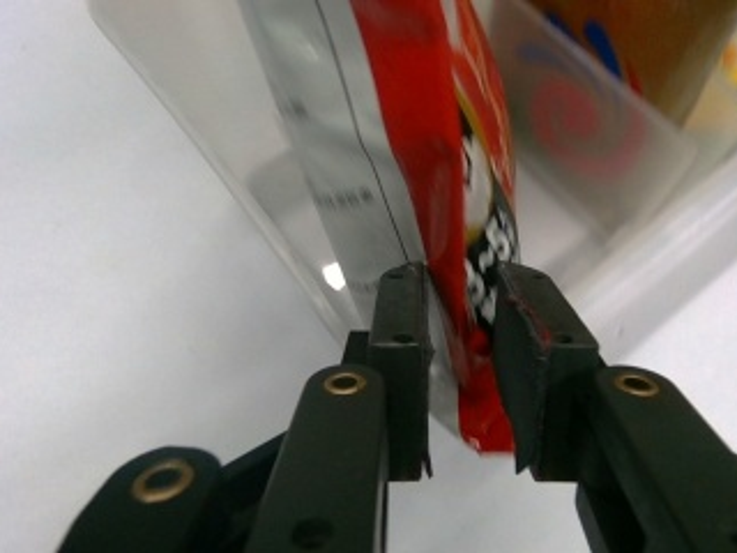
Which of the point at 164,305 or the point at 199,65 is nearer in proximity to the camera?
the point at 164,305

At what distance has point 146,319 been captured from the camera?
19.6 centimetres

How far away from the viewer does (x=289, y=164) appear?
21.7cm

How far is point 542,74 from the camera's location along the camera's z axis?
17.1 cm

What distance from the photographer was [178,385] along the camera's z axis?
0.185 meters

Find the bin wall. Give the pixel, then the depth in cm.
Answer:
(210, 127), 23.1 cm

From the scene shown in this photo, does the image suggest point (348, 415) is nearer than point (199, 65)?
Yes

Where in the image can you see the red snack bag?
(447, 148)

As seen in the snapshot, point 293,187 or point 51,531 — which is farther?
point 293,187

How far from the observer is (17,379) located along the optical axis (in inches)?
7.47

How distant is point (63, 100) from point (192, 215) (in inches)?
3.64

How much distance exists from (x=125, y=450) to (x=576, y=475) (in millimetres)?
156

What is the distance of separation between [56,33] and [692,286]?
0.317m

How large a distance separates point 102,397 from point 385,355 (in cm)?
14.8

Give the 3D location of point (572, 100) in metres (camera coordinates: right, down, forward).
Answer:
(0.070, -0.060, 0.165)

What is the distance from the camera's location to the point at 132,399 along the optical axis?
18.4cm

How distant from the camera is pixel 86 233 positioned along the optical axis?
0.212 metres

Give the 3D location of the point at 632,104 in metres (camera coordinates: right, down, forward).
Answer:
(0.080, -0.052, 0.145)

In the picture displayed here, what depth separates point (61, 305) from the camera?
20.0cm
